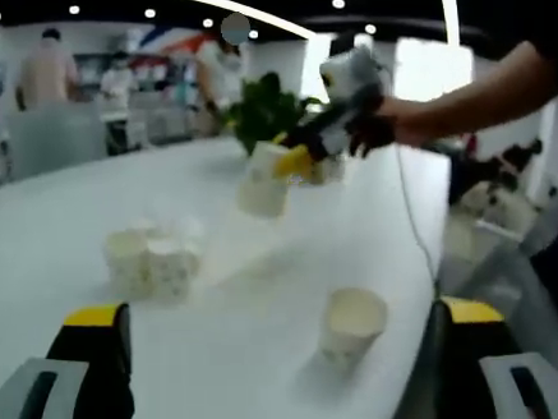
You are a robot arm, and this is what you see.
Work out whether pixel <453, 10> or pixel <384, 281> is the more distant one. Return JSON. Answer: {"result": "pixel <453, 10>"}
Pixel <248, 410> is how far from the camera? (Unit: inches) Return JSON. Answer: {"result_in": 8.7}
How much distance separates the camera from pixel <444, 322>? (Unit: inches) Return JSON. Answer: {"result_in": 3.3}
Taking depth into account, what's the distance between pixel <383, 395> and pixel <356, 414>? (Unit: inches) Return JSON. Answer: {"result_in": 1.6}
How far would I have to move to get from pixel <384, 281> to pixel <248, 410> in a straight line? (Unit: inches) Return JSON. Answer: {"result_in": 12.2}
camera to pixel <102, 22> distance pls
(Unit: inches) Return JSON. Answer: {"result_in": 130.3}
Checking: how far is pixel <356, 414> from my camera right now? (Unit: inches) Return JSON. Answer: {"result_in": 8.6}
